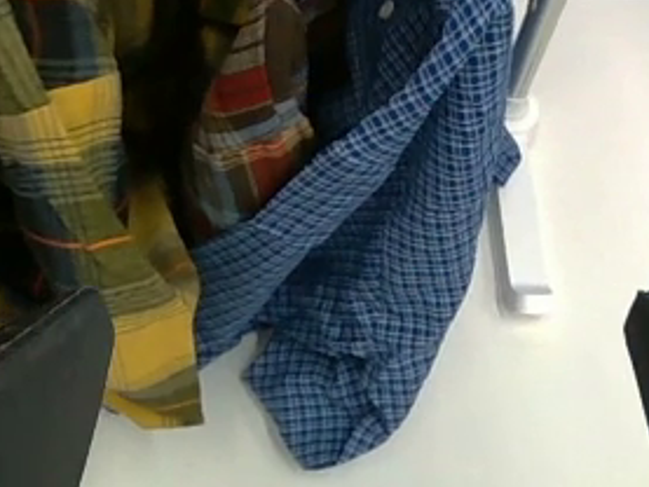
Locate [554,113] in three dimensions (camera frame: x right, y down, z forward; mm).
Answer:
(196, -111, 764)

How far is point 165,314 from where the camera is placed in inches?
15.14

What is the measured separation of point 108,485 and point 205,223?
0.631 ft

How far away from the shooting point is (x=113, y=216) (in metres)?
0.344

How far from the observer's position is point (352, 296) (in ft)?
1.635

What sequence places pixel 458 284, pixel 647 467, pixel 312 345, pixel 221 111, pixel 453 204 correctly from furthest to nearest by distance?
pixel 647 467 > pixel 312 345 > pixel 458 284 > pixel 453 204 > pixel 221 111

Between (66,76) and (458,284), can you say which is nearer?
(66,76)

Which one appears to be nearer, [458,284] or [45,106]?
[45,106]

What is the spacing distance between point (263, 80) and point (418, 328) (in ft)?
0.644

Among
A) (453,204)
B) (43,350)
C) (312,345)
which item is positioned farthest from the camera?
(312,345)

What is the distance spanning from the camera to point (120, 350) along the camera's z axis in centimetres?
38.4

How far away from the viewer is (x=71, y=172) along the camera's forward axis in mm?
325

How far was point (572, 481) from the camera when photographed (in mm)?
584

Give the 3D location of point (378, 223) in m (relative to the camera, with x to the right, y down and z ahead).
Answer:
(0.028, -0.011, 0.467)

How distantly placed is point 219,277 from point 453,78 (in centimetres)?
18.2

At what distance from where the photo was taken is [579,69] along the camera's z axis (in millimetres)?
802

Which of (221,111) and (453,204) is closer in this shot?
(221,111)

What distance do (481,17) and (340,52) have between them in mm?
178

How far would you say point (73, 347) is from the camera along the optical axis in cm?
13.7

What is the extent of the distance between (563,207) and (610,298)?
8.5 centimetres

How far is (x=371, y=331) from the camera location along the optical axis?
1.630ft

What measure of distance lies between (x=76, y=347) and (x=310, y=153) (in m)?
0.267

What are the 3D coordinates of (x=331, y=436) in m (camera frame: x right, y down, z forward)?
(0.005, 0.114, 0.547)
